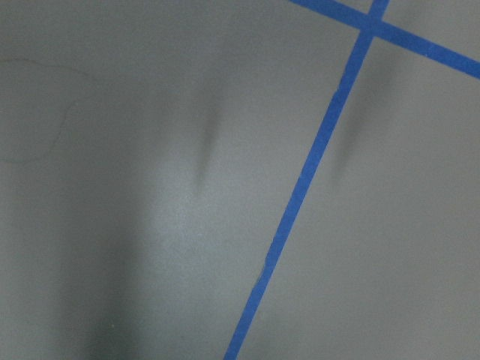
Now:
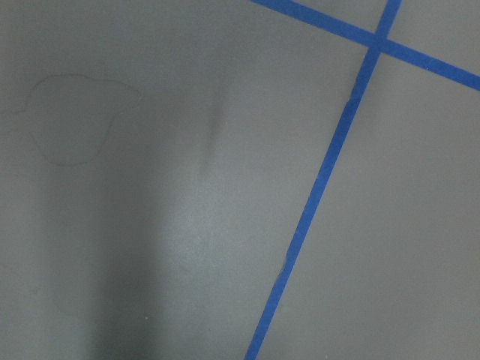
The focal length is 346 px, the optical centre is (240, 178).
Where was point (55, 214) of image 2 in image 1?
[7, 216]
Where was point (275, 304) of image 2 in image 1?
[253, 311]
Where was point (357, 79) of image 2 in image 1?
[346, 66]
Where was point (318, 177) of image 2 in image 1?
[301, 176]
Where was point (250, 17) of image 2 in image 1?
out of view
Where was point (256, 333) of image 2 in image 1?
[232, 340]
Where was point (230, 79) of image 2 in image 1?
[201, 65]
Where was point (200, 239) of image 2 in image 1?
[170, 243]
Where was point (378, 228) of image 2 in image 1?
[365, 231]
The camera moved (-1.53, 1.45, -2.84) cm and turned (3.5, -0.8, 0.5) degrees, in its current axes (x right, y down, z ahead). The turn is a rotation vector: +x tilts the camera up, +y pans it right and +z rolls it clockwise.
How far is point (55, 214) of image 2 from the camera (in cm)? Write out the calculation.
Same point in image 1: (7, 216)
Lens distortion: small
With the camera's turn undone = (7, 216) rotated by (-3.5, 0.8, -0.5) degrees = (12, 239)
Shift in x = 12 - 55 = -43 px
Pixels from centre = 12 - 240 = -228 px
Depth = (focal length * move right - pixels from centre * move ahead) / shift = (346 * (-1.53) - (-228) * (-2.84)) / (-43) = (-529.38 - 647.52) / (-43) = -1176.9 / (-43) = 27.4 cm
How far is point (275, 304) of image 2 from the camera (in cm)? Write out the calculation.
Same point in image 1: (253, 311)
Lens distortion: small
With the camera's turn undone = (253, 311) rotated by (-3.5, 0.8, -0.5) degrees = (260, 336)
Shift in y = 336 - 304 = 32 px
Pixels from centre = 336 - 178 = 158 px
Depth = (focal length * move down - pixels from centre * move ahead) / shift = (346 * 1.45 - 158 * (-2.84)) / 32 = (501.7 - (-448.72)) / 32 = 950.42 / 32 = 29.7 cm
